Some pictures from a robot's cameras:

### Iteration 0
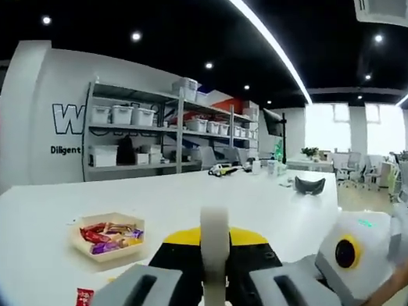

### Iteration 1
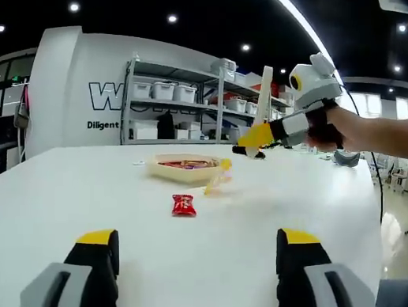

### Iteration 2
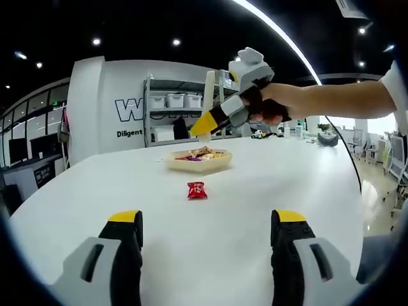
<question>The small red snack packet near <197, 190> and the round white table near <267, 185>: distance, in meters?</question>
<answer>0.14 m</answer>
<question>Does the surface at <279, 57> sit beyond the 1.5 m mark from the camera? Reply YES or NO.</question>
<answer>YES</answer>
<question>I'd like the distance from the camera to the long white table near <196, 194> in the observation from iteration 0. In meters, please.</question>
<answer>0.77 m</answer>
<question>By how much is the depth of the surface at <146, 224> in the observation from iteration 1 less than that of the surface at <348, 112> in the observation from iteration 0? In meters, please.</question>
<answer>3.39 m</answer>
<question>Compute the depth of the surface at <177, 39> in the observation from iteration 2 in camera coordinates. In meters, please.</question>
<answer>2.02 m</answer>
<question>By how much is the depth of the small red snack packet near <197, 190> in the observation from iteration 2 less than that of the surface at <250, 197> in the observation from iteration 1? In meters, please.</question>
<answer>0.07 m</answer>
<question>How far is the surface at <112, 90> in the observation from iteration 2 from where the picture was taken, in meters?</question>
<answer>1.97 m</answer>
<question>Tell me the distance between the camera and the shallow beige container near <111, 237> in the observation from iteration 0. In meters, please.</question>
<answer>0.31 m</answer>
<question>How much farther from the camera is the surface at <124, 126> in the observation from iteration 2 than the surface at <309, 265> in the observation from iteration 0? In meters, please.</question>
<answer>2.14 m</answer>
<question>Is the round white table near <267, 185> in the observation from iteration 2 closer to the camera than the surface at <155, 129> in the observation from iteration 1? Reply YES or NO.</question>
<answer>YES</answer>
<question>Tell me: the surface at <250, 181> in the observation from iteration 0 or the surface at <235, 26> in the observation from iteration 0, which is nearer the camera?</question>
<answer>The surface at <250, 181> in the observation from iteration 0</answer>
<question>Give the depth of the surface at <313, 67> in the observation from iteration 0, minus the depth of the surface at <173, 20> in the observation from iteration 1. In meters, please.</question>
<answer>0.68 m</answer>
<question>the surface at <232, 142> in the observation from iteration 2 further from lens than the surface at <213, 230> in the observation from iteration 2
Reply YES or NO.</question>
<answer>YES</answer>
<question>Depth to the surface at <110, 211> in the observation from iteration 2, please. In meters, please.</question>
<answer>0.16 m</answer>
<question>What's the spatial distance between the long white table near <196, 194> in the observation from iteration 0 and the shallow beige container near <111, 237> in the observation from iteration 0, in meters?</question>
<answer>0.50 m</answer>
